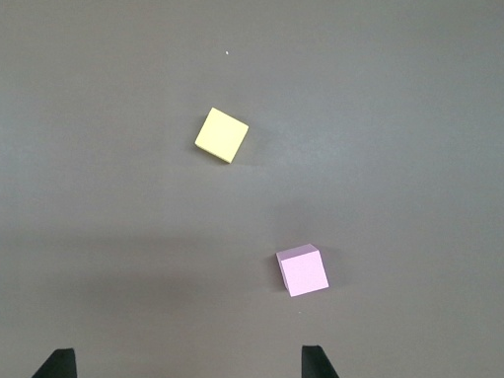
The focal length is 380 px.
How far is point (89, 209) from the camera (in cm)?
65.4
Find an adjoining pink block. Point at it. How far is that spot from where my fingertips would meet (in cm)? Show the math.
Where the fingertips would meet: at (189, 353), depth ≈ 16.4 cm
Adjoining pink block: at (301, 263), depth ≈ 58.3 cm
Forward = object depth - fingertip depth = 58.3 - 16.4 = 41.9 cm
Right of the fingertips ≈ 14.3 cm
Down from the fingertips ≈ 1.4 cm
Distance = sqrt(forward^2 + right^2 + down^2) = sqrt(41.9^2 + 14.3^2 + 1.4^2) = 44.3 cm
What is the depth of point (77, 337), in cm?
67.7
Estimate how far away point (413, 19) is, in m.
0.599
